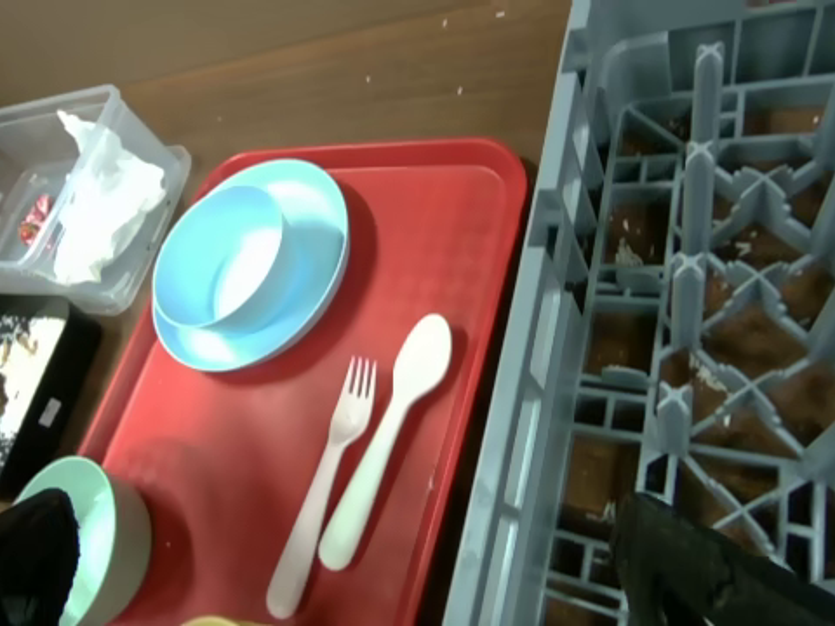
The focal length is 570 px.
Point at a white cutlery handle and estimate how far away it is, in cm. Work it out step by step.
Pixel: (341, 538)
Opposite edges: (330, 567), (395, 402)
Apparent size = √((395 - 330)² + (567 - 402)²) = 177 px
Real size ≈ 9.9 cm
Depth = focal length × real size / apparent size = 570 × 9.9 / 177 = 31.9 cm
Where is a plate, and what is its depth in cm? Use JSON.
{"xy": [209, 350], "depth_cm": 42.8}
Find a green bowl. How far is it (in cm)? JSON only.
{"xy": [110, 510], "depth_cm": 36.2}
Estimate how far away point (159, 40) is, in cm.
62.6
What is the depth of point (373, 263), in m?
0.40
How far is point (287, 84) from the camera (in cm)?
54.5
